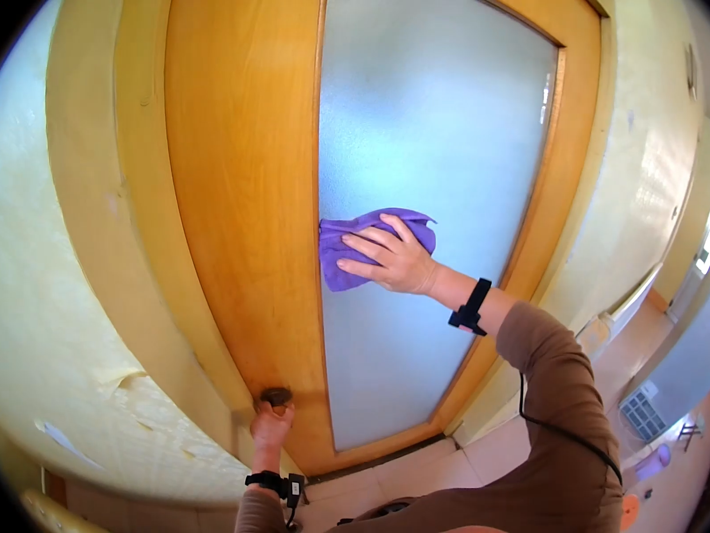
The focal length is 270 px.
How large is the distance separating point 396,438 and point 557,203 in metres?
1.12

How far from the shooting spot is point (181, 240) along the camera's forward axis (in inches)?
10.91

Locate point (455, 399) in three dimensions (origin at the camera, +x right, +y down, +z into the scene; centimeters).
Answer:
(46.6, 62.6, 111.2)

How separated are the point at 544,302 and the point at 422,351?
0.51 meters

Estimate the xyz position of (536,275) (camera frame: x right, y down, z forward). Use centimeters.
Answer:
(48.5, 2.2, 61.6)

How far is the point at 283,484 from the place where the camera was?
35.0 centimetres

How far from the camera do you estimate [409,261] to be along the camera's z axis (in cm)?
37.0

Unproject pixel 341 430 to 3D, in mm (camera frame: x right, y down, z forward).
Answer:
(-88, 972, 1422)

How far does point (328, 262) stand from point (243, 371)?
285 millimetres

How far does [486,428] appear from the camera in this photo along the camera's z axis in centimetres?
110.3

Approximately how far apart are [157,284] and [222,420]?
0.29 metres

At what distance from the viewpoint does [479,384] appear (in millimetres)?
1022

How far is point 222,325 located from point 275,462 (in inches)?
10.20

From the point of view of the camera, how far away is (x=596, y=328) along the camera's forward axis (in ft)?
2.25

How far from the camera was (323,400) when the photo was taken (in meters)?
0.59

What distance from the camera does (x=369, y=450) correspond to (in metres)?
1.02

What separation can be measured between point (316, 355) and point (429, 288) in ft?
0.81

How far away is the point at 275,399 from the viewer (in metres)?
0.51
